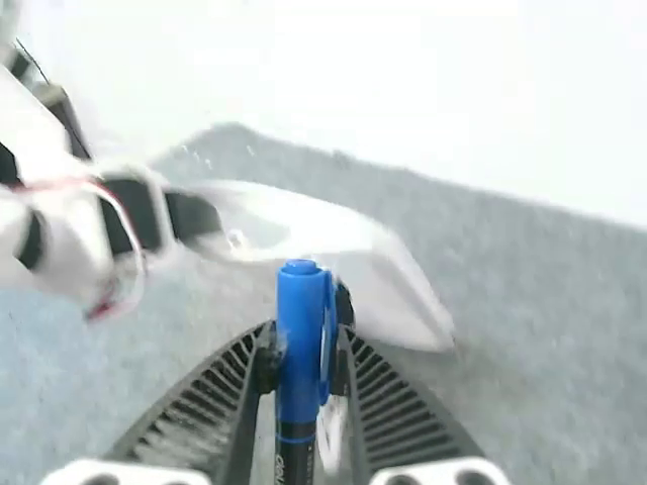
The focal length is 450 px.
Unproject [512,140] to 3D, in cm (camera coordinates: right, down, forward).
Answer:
(19.3, -11.0, 49.1)

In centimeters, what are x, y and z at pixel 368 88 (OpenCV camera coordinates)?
(4.3, -18.6, 54.9)

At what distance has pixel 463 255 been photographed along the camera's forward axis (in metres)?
0.44

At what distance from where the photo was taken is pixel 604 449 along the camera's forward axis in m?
0.29

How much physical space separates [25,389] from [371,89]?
18.58 inches

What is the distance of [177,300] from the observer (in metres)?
0.46

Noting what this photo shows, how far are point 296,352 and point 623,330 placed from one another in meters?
0.33

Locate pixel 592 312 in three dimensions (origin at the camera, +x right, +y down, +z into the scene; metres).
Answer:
(0.209, 0.056, 0.368)

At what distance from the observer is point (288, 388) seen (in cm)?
12.4

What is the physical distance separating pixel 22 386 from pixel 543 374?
441 millimetres

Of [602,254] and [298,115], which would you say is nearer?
[602,254]

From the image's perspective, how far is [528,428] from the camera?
0.31 metres

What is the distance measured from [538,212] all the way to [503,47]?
16.7 cm

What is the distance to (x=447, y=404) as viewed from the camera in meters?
0.33

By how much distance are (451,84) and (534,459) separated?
1.201 ft

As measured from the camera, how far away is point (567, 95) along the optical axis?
1.414ft

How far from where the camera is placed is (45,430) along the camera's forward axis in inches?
14.66

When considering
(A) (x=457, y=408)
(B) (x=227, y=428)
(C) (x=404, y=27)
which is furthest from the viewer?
(C) (x=404, y=27)

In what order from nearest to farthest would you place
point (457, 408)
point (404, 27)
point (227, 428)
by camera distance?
point (227, 428)
point (457, 408)
point (404, 27)

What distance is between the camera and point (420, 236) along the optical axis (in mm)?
471

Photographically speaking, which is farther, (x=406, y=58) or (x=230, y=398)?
(x=406, y=58)

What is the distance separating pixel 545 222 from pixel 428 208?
0.389ft

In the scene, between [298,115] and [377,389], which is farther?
[298,115]
